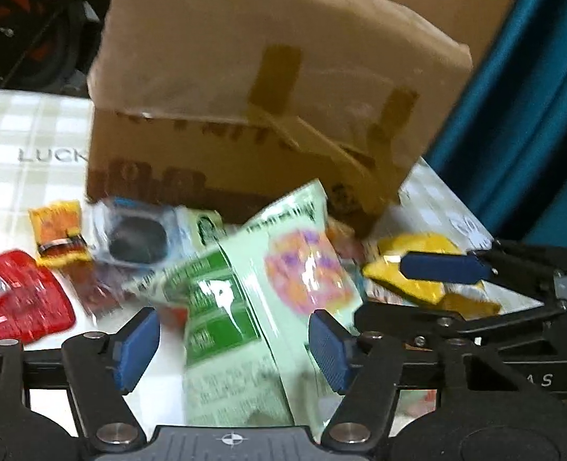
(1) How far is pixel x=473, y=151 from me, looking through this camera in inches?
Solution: 30.4
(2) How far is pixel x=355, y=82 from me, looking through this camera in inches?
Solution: 11.0
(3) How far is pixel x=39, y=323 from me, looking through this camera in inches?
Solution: 8.5
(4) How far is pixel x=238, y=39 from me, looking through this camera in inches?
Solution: 9.3
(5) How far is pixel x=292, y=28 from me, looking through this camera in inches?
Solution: 9.4
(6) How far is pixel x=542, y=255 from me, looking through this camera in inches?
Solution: 7.8
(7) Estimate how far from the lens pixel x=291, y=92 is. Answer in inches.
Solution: 10.8
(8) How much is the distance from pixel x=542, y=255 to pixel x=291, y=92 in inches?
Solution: 7.9
